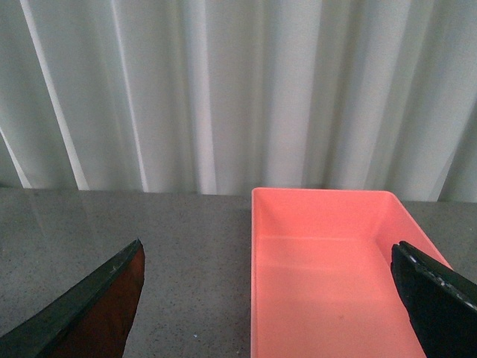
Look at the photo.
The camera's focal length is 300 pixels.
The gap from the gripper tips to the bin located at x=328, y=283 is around 41 cm.
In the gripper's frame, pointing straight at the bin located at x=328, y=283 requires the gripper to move down.
